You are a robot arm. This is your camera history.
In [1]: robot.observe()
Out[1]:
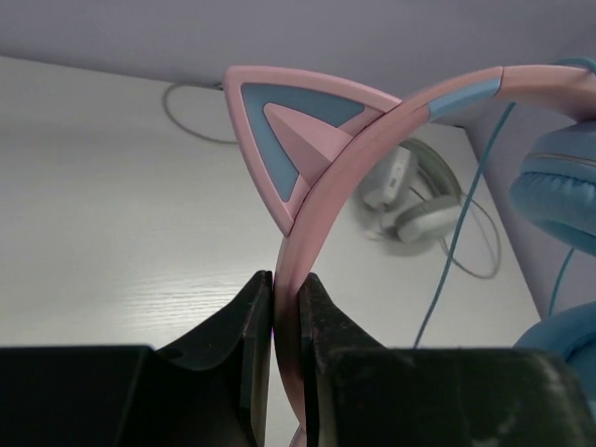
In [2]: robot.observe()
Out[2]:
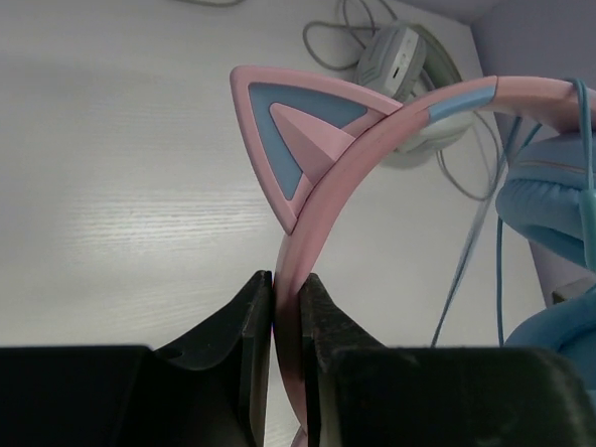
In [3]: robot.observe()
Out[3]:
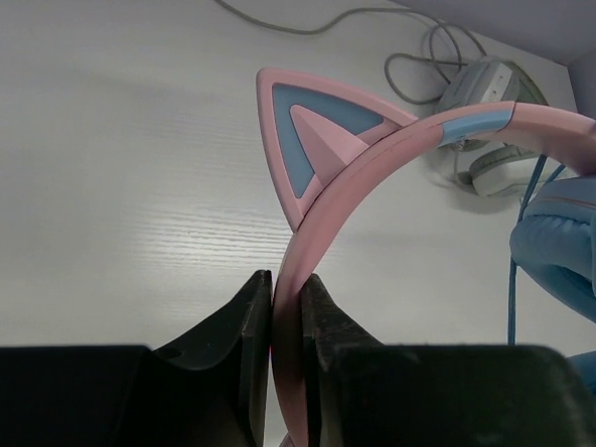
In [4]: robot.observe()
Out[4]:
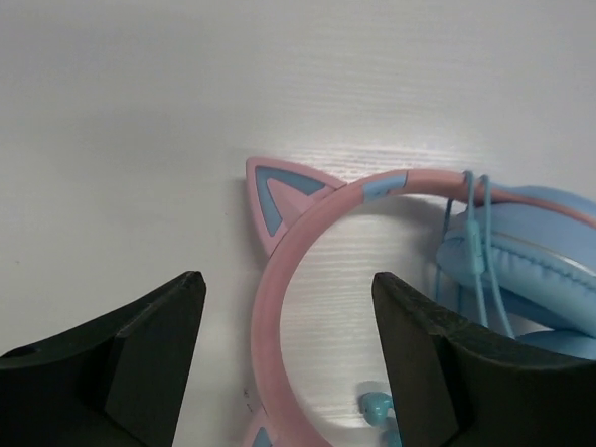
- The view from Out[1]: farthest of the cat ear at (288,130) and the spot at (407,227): the spot at (407,227)
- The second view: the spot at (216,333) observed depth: 0.086 m
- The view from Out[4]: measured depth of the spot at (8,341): 0.198 m
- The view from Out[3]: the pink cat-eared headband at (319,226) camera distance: 0.126 m
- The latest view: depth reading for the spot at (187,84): 0.224 m
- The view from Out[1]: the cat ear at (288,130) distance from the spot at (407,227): 0.505 m
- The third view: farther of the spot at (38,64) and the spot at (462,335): the spot at (462,335)
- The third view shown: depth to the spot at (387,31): 0.507 m
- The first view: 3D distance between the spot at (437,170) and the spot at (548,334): 0.574 m
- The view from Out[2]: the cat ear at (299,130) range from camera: 0.119 m
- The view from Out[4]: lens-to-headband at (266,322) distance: 0.189 m
